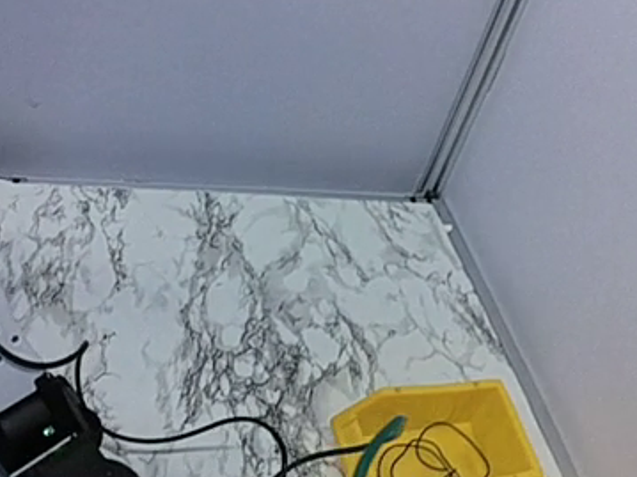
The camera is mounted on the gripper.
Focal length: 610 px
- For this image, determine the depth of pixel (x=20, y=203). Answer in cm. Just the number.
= 73.5
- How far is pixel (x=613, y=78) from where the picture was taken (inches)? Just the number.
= 24.3
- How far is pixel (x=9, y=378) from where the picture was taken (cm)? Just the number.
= 37.2
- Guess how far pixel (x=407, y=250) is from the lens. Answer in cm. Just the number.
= 85.7
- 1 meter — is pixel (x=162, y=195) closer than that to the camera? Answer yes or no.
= yes
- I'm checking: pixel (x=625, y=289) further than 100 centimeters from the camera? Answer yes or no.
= no
